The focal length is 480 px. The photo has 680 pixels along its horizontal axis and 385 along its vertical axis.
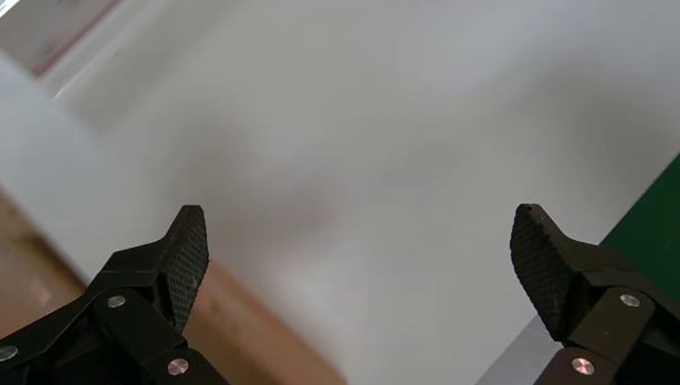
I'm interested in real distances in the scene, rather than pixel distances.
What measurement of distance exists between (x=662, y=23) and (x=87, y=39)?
584 millimetres

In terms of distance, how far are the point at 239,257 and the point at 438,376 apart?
0.789ft

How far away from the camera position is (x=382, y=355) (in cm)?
48.1

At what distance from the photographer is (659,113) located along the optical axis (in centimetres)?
53.5

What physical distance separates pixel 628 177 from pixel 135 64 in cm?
52.0

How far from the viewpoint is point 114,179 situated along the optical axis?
1.364ft

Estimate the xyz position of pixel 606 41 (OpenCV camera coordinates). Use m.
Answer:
(0.281, -0.160, 0.516)

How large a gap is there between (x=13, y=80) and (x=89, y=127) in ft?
0.248

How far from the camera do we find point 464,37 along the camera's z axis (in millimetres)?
489

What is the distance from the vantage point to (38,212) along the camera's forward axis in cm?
39.5

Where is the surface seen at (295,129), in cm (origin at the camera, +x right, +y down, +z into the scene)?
(-4.3, -6.0, 45.7)

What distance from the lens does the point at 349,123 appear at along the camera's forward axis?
1.549 feet

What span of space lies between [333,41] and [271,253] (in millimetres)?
212

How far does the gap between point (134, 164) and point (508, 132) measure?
37.1cm

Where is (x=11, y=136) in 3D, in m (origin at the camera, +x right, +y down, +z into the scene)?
(-0.284, -0.048, 0.402)

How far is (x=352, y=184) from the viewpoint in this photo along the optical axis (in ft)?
1.556

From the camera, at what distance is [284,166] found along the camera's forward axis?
454 millimetres

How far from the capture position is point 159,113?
16.91 inches
